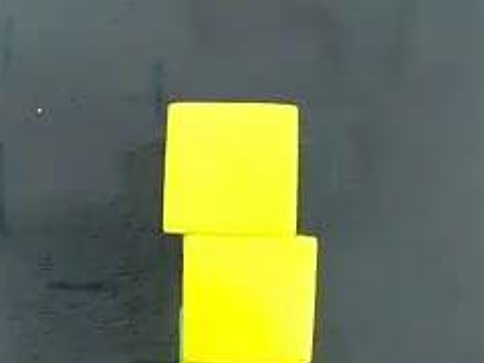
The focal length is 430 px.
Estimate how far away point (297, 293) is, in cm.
9.7
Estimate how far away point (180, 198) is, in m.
0.097
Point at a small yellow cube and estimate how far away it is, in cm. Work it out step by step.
Position in the image: (245, 287)
Edges: (182, 301), (313, 301)
Apparent span = 313 − 182 = 131 px
Physical span ≈ 3.0 cm
Distance from the camera = focal length × physical span / apparent span = 430 × 3.0 / 131 = 9.8 cm
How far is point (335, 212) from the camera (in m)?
0.184
